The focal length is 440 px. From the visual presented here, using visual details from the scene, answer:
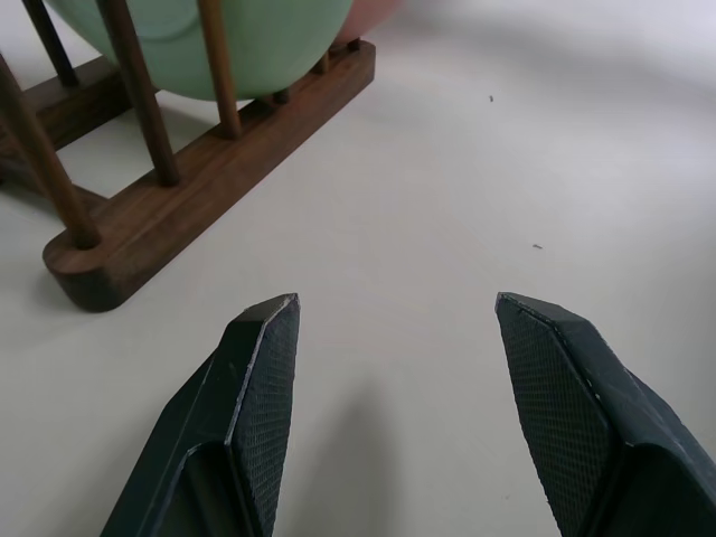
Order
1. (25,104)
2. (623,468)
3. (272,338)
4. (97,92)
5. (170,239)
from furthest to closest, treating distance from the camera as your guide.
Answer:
1. (97,92)
2. (170,239)
3. (25,104)
4. (272,338)
5. (623,468)

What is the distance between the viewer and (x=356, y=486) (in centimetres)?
11.6

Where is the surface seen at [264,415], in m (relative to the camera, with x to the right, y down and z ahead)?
(-0.016, 0.024, 0.074)

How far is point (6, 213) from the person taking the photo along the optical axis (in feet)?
0.61

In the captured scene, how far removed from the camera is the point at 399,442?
125 millimetres

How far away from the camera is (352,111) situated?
25.4 centimetres

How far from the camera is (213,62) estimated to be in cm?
16.6

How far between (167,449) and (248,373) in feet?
0.05

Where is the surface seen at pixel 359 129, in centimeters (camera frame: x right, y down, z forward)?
(0.0, -7.8, 24.2)

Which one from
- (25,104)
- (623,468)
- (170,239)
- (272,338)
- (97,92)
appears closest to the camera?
(623,468)

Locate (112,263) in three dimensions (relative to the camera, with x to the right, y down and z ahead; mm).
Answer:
(-80, -2, 142)

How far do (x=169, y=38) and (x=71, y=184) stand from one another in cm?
7.9

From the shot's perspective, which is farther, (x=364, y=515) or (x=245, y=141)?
(x=245, y=141)

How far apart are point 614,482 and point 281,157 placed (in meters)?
0.19

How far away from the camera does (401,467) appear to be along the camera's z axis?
120mm

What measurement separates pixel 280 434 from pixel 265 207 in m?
0.13

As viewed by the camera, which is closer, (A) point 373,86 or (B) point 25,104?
(B) point 25,104

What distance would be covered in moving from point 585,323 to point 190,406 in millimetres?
68

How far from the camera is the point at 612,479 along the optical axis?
6.1 cm

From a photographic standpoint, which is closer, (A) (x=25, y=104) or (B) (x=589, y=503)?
(B) (x=589, y=503)

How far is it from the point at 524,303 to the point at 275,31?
5.33 inches

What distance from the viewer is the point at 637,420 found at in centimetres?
6.0

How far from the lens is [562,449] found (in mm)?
72
